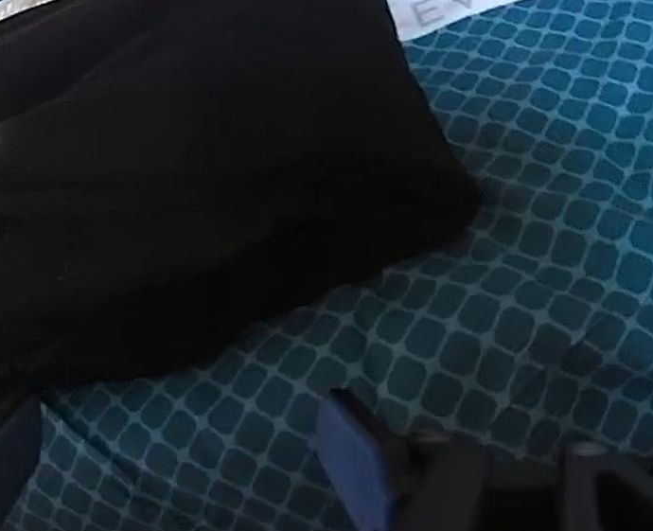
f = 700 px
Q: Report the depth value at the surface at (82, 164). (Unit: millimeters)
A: 182 millimeters
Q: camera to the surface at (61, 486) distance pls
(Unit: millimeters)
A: 204 millimeters
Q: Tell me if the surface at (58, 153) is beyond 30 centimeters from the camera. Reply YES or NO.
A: NO
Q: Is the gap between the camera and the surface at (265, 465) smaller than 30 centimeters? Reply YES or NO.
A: YES
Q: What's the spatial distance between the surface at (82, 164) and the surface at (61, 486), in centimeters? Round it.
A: 10 centimeters
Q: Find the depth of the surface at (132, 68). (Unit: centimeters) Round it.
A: 20 centimeters
